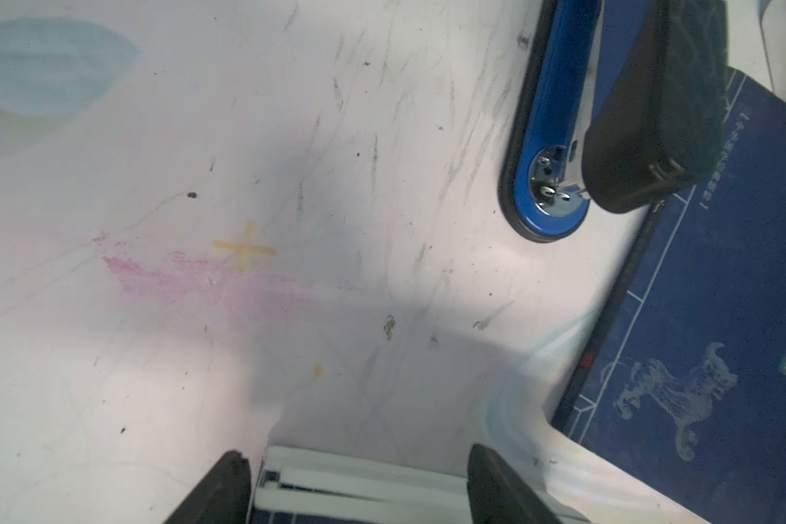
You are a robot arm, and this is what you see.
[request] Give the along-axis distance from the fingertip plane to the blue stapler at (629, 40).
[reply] 2.6 inches
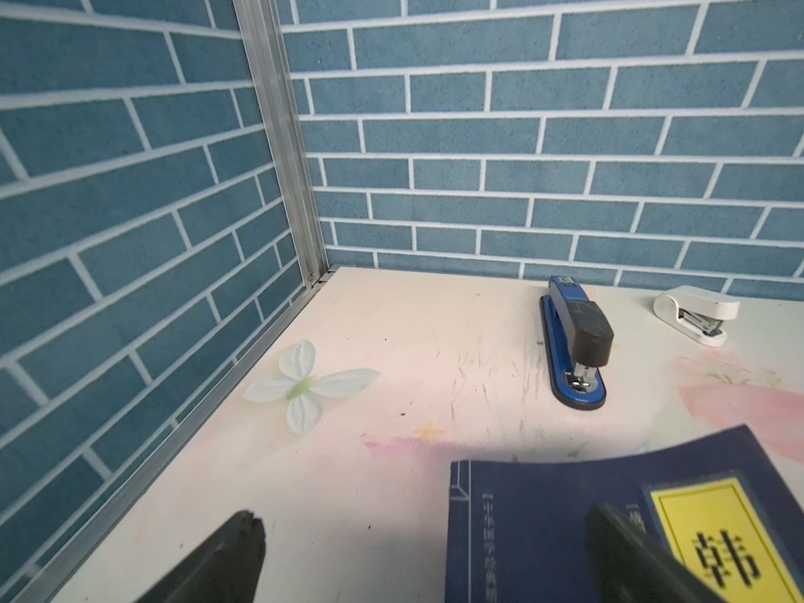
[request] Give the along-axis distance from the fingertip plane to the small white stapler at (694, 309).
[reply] 9.1 inches
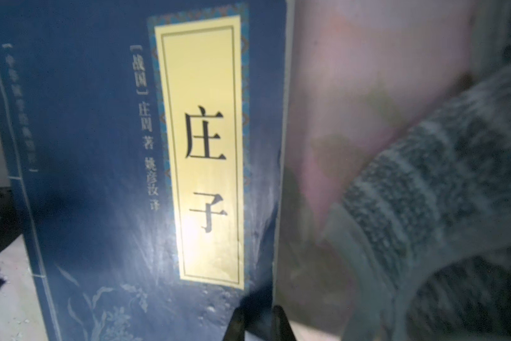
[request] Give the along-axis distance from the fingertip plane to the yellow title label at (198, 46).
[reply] 0.7 inches
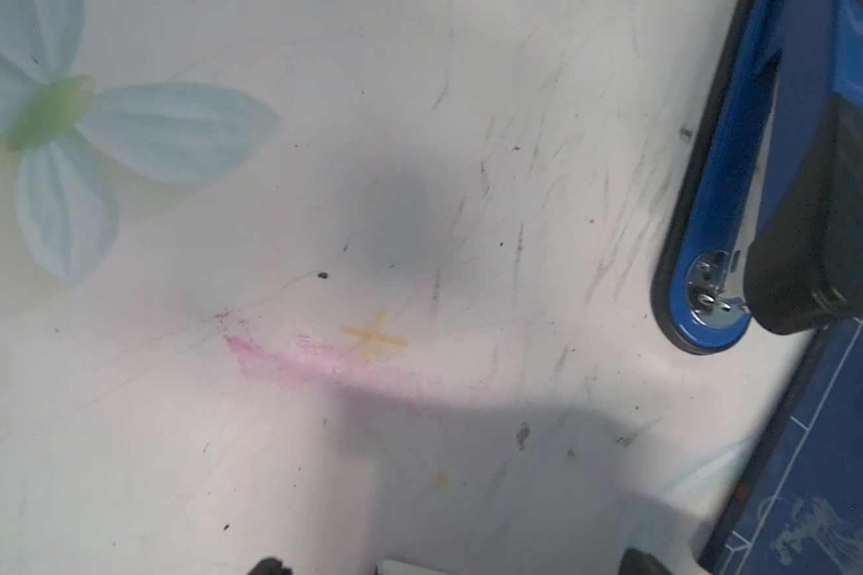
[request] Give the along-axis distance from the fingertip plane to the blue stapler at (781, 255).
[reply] 2.3 inches
